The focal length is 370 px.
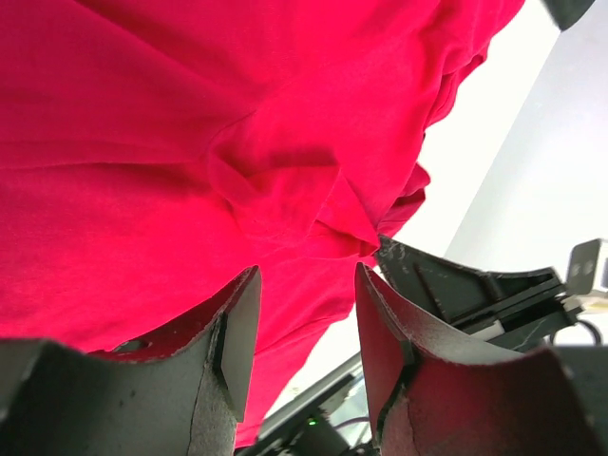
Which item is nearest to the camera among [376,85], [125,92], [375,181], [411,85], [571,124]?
[125,92]

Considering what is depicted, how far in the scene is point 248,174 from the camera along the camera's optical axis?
17.8cm

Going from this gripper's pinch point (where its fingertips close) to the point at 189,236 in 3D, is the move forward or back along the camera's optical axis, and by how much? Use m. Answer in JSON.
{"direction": "forward", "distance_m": 0.028}

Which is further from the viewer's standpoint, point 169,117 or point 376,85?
point 376,85

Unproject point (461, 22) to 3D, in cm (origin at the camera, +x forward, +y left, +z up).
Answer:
(20.2, -8.3, 11.4)

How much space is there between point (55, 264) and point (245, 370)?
0.09m

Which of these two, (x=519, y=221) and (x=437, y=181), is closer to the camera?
(x=437, y=181)

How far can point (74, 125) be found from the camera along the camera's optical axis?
0.385 feet

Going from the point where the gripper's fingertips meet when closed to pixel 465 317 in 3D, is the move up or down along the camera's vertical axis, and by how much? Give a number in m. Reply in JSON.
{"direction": "down", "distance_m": 0.040}

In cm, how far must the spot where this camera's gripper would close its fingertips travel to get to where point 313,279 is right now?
14.4

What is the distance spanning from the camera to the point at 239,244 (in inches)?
8.11

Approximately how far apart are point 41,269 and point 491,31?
0.26 metres

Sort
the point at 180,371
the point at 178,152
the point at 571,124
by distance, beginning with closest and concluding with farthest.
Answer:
1. the point at 180,371
2. the point at 178,152
3. the point at 571,124

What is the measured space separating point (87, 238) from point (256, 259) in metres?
0.10

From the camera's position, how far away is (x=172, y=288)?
18.8 centimetres

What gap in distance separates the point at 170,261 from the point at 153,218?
0.094ft

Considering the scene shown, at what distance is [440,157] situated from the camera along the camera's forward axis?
13.36 inches

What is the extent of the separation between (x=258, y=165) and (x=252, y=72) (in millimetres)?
46

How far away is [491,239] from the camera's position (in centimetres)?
55.6

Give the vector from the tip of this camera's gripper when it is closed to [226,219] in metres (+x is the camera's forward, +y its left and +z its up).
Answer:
(0.039, 0.040, 0.023)

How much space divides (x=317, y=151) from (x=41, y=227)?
132 mm

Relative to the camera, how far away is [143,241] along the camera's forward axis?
161mm

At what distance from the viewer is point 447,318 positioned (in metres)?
0.25

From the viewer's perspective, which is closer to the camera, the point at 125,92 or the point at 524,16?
the point at 125,92

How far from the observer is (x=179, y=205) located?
6.44 inches

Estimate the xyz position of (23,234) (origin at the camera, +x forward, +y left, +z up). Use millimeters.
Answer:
(125, 97, -2)

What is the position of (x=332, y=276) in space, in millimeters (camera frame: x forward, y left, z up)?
(313, -20, -40)
